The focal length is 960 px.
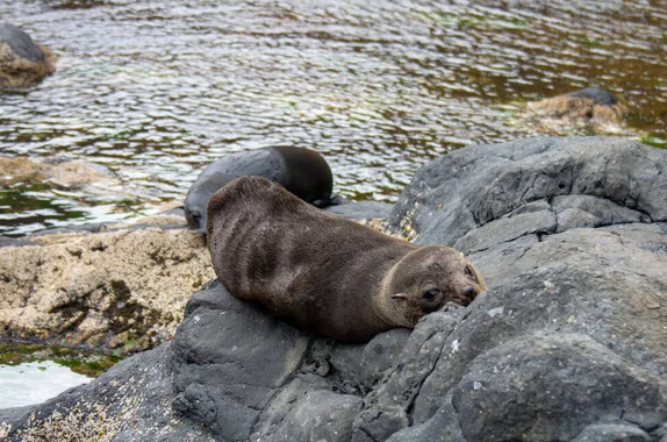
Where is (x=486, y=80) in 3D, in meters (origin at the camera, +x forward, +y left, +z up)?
(15.59, -2.50, 2.29)

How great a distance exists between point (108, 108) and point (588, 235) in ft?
34.2

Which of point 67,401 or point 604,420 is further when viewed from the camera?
point 67,401

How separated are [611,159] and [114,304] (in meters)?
4.33

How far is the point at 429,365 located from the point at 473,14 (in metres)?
15.6

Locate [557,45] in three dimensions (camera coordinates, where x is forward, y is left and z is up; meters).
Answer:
(17.30, -4.06, 3.17)

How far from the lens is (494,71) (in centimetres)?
1603

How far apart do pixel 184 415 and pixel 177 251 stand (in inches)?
135

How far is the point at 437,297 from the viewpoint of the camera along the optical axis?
522cm

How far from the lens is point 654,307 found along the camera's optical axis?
3.93 metres

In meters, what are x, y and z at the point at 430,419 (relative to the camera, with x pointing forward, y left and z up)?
(3.98, -0.40, -0.83)

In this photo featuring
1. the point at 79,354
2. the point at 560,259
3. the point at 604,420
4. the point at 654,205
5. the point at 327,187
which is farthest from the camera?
the point at 327,187

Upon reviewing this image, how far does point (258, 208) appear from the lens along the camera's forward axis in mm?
6234

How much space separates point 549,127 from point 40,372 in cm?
870

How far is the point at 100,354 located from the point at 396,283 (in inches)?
133

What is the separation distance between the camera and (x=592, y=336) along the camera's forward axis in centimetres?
382

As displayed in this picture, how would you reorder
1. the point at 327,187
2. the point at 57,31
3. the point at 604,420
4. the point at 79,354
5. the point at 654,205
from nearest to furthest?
the point at 604,420
the point at 654,205
the point at 79,354
the point at 327,187
the point at 57,31

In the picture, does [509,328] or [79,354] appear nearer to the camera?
[509,328]

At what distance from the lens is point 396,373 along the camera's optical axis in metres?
4.37

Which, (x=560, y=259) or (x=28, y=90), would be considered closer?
(x=560, y=259)

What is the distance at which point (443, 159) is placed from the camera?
7.99m

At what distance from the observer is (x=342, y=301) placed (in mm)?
5570

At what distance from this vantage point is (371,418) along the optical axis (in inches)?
169
